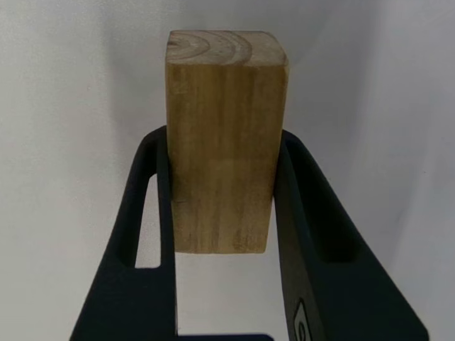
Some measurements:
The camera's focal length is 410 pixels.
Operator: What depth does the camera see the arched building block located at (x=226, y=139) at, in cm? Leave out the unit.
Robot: 10.2
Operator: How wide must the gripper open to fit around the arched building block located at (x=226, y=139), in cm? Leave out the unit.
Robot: 2.8
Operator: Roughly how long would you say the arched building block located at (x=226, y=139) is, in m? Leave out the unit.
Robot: 0.063
